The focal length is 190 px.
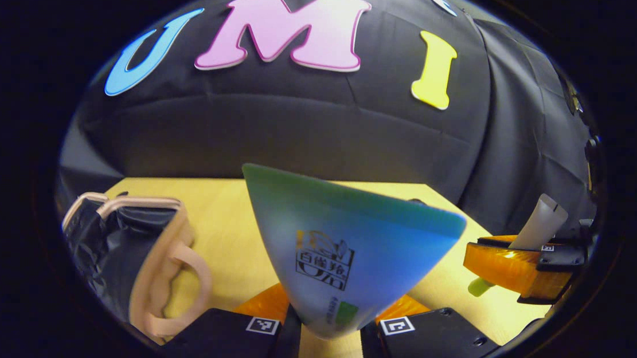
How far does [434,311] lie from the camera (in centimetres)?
5.3

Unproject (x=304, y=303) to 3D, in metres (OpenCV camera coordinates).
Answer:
(-0.007, 0.060, 0.062)

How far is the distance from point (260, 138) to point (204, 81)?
0.21 metres

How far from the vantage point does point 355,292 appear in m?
0.05

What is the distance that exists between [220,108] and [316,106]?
21.1cm

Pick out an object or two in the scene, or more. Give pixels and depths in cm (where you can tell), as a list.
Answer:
- blue-green tube (343, 240): 4.3 cm
- open suitcase (137, 251)
- white tube (541, 223)

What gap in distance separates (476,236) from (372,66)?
20.58 inches

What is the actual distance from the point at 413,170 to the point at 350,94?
0.33 metres

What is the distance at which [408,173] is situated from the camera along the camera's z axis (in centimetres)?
51.7

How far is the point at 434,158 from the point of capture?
493 millimetres

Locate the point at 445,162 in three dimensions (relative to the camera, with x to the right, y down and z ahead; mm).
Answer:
(424, -70, 508)

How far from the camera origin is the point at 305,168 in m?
0.46

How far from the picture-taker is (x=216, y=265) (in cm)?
20.1

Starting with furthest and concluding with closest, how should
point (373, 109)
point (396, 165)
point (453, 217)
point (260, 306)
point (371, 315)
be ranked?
point (396, 165)
point (373, 109)
point (260, 306)
point (371, 315)
point (453, 217)

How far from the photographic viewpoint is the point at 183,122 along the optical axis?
328 millimetres

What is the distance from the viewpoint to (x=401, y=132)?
1.407 ft

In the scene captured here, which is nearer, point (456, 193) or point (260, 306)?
point (260, 306)

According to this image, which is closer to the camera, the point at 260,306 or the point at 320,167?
the point at 260,306
